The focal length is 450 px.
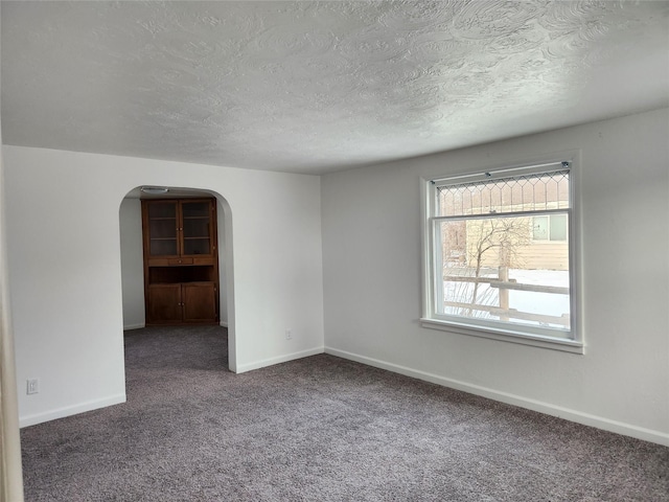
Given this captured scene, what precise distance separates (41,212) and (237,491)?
2668 mm

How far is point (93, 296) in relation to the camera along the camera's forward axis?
12.7 ft

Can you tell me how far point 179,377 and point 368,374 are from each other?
200cm

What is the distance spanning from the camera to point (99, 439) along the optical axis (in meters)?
3.24

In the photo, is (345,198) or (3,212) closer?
(3,212)

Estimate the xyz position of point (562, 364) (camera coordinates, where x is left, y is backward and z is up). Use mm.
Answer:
(-1746, -3408, -867)

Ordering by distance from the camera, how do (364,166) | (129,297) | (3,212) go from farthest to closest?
(129,297) → (364,166) → (3,212)

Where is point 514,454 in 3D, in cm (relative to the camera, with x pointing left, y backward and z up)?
(-117, -289, -132)

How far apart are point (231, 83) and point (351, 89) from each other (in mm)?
616

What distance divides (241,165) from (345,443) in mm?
2896

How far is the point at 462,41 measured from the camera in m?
1.82

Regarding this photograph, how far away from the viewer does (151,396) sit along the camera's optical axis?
162 inches

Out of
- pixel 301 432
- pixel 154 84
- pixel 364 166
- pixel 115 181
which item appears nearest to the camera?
pixel 154 84

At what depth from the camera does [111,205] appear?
3.96 metres

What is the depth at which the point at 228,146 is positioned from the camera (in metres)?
3.69

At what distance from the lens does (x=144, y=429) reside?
340cm

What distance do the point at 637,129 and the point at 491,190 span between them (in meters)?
1.18

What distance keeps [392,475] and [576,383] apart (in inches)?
64.7

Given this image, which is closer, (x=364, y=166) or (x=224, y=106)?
(x=224, y=106)

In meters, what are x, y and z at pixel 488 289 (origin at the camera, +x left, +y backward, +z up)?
(-1.39, -4.03, -0.34)

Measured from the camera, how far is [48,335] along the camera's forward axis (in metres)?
3.62

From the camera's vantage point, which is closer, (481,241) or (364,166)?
(481,241)

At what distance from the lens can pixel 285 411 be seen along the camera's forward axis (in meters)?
3.71
